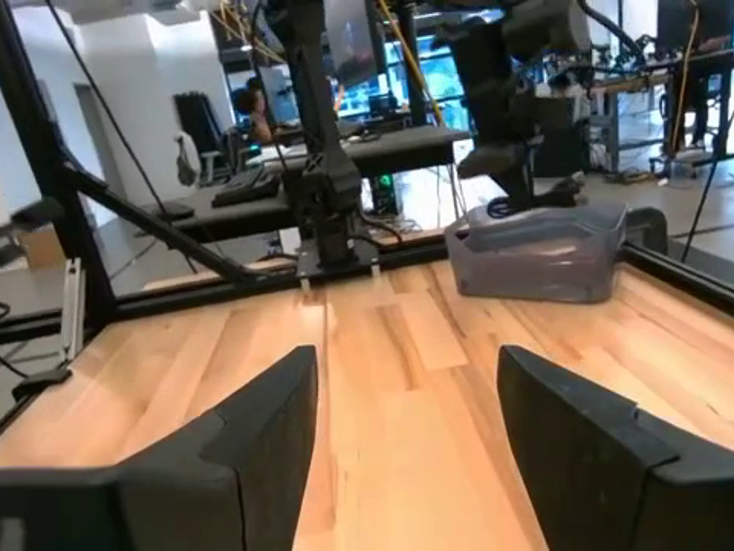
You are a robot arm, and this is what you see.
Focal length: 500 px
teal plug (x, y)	not in the image
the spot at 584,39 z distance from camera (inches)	18.3
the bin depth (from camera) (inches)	21.3
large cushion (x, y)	not in frame
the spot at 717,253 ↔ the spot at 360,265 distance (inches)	112.1
